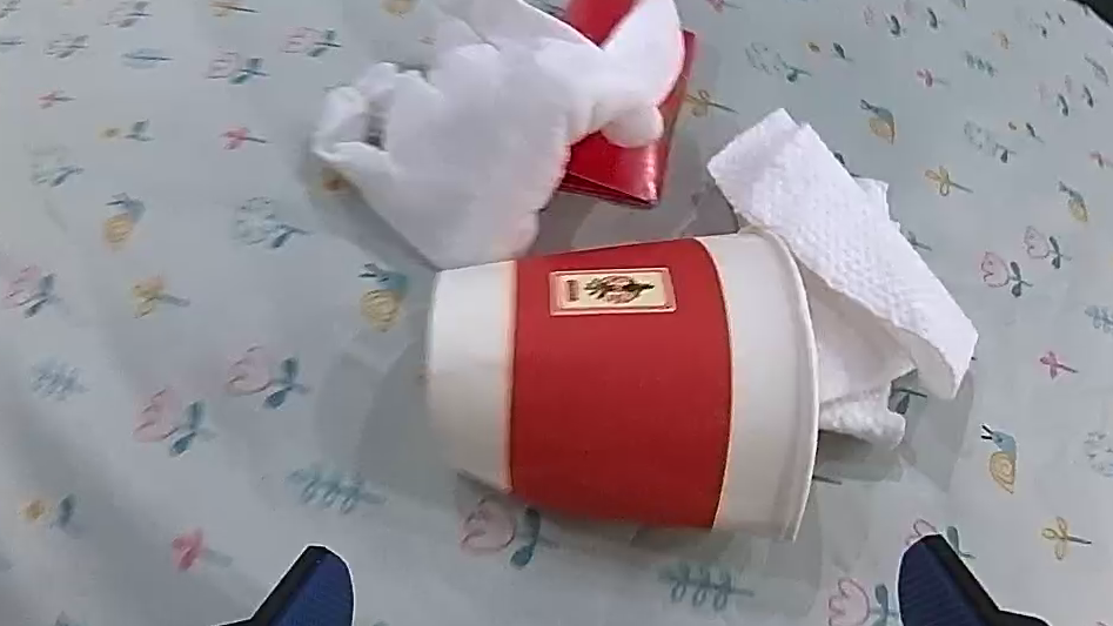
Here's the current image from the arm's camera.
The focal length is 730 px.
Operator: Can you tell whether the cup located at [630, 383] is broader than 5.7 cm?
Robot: yes
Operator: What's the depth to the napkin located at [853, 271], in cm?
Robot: 19.0
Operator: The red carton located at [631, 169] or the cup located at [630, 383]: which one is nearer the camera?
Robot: cup
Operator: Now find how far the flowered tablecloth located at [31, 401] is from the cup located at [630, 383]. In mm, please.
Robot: 177
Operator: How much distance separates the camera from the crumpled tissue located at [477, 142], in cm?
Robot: 18.3
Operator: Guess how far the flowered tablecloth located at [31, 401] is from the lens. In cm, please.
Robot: 16.2
